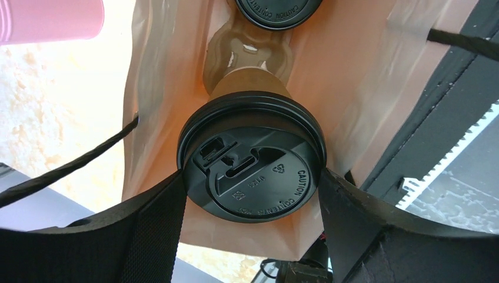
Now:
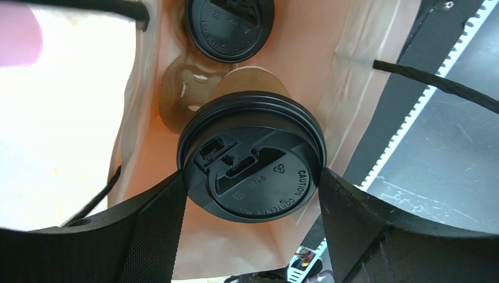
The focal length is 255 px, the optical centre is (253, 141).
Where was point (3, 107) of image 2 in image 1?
[72, 76]
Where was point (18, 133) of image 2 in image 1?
[83, 102]
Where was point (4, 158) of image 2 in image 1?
[72, 124]
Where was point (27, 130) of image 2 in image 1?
[90, 99]
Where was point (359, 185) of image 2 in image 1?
[420, 179]
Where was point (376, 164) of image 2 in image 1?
[444, 157]
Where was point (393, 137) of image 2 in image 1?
[472, 128]
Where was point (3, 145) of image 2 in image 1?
[72, 112]
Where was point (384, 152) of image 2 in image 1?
[457, 144]
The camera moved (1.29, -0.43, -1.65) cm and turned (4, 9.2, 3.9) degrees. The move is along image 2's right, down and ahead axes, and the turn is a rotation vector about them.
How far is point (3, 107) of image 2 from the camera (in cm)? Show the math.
Match in image 1: (72, 76)
Lens distortion: small
With the camera's turn undone = (72, 76) rotated by (-4, -9.2, -3.9) degrees = (1, 102)
Disparity in y = 102 - 107 = -5 px, too small to triangulate
Estimated depth: about 43.6 cm
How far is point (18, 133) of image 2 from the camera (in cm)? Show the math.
Match in image 1: (83, 102)
Lens distortion: small
With the camera's turn undone = (83, 102) rotated by (-4, -9.2, -3.9) degrees = (16, 131)
Disparity in x = 16 - 18 = -2 px, too small to triangulate
Estimated depth: about 45.4 cm
